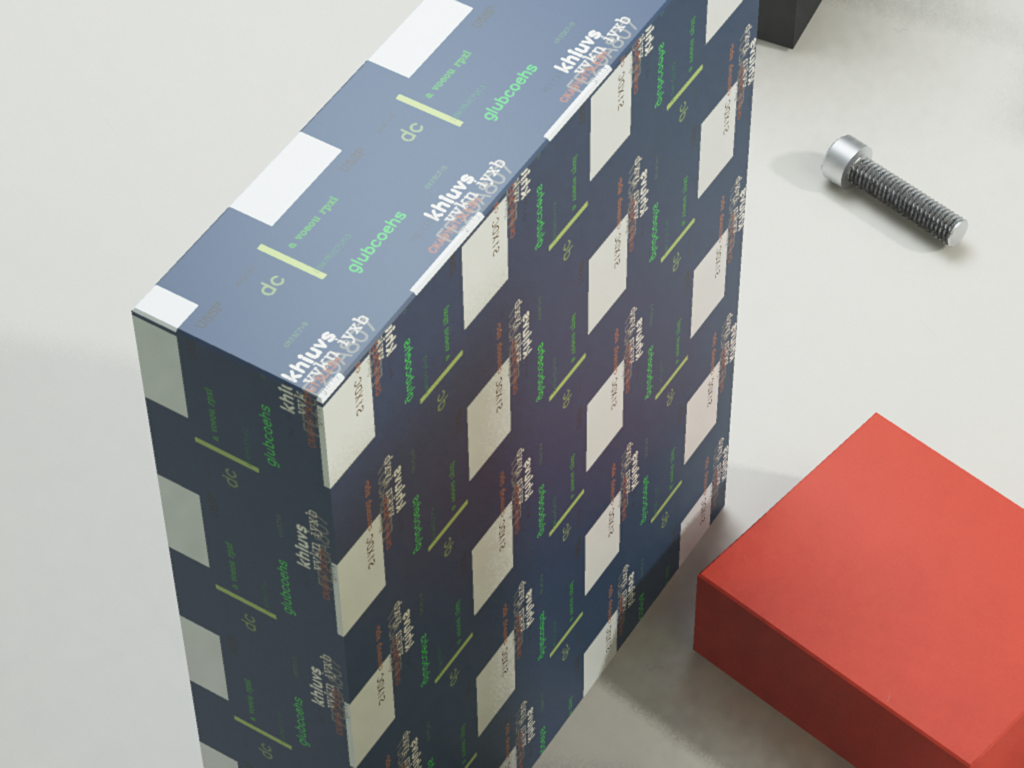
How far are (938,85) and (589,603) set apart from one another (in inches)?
12.72

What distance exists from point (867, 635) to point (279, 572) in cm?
24.8

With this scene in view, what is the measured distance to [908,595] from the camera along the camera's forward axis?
984mm

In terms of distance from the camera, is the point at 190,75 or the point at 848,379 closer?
the point at 848,379

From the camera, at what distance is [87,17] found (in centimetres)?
122.7

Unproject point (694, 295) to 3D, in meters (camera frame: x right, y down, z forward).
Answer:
(0.056, -0.027, 0.940)

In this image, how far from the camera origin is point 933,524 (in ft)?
3.289

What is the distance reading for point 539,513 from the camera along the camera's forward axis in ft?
2.948

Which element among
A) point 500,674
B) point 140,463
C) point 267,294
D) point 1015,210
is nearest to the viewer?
point 267,294

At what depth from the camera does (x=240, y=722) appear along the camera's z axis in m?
0.873

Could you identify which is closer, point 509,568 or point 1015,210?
point 509,568

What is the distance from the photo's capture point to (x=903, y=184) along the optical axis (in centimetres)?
114.3

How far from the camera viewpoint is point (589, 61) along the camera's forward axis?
806 millimetres

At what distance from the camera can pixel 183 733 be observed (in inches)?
39.53

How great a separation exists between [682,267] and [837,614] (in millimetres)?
135

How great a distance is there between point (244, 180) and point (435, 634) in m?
0.347

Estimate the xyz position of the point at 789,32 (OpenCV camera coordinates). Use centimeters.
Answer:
(10.9, -13.8, 120.2)

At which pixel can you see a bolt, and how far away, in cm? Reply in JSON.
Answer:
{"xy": [890, 189], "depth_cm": 114.3}
